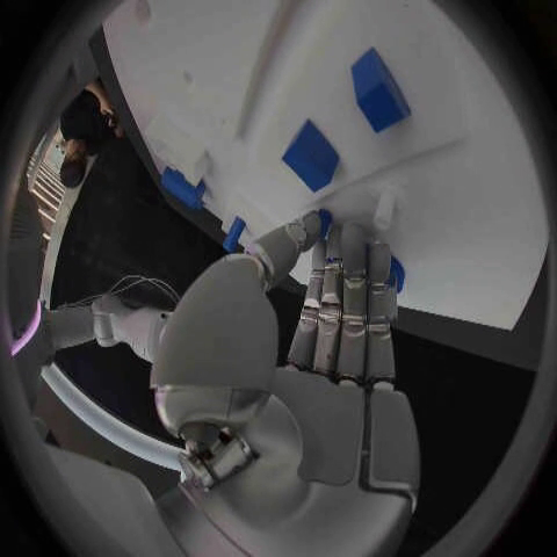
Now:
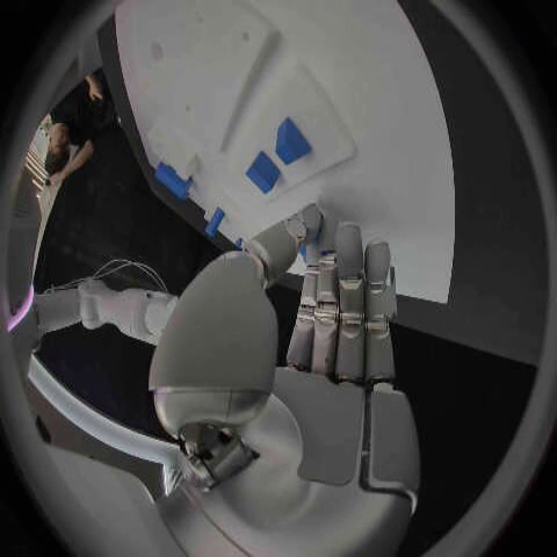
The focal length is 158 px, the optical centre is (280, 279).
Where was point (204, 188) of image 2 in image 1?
[219, 193]
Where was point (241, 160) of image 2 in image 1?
[271, 144]
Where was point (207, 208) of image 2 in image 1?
[224, 217]
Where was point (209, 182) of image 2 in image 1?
[225, 186]
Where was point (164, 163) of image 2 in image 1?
[170, 167]
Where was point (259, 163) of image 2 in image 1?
[305, 139]
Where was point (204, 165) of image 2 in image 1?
[217, 163]
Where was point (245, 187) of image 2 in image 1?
[273, 186]
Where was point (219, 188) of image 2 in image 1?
[238, 192]
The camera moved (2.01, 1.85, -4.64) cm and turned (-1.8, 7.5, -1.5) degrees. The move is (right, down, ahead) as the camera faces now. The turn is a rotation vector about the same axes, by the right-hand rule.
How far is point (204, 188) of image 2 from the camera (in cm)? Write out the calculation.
Same point in image 1: (219, 193)
Lens distortion: too large to triangulate
Estimated depth ≈ 22.5 cm
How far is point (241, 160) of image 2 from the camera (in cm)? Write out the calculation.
Same point in image 1: (271, 144)
Lens distortion: too large to triangulate
Estimated depth ≈ 12.1 cm
